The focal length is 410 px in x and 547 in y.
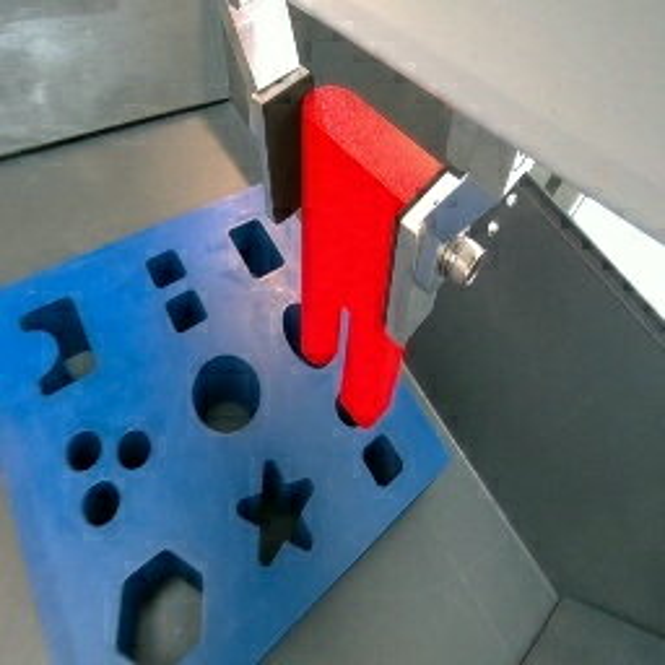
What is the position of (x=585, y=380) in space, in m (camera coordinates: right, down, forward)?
(0.170, 0.024, 0.262)

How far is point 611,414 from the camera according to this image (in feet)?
0.833

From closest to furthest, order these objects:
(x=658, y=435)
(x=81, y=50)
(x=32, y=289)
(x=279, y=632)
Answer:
(x=279, y=632) → (x=658, y=435) → (x=32, y=289) → (x=81, y=50)

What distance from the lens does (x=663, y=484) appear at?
0.240 m

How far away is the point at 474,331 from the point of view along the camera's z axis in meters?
0.313

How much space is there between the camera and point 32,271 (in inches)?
12.77

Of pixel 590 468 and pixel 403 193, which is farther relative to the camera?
pixel 590 468

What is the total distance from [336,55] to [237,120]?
155 millimetres

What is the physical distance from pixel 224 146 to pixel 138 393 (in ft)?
0.860

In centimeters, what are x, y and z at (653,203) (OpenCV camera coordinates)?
(4.9, -1.4, 6.0)

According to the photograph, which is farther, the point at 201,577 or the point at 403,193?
the point at 201,577

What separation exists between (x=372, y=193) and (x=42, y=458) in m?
0.211

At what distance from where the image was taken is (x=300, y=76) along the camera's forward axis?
0.134 m

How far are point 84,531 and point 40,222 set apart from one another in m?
0.237

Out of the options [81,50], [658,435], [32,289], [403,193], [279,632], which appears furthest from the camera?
[81,50]

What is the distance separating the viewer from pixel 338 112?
13.4 centimetres

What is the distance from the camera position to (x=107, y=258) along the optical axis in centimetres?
28.5

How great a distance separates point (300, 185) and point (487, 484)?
0.838 ft

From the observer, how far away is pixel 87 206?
365mm

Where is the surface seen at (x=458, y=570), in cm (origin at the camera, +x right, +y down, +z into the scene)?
(9.6, 12.9, 29.0)

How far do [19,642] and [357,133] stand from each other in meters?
0.268

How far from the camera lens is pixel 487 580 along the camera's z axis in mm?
291
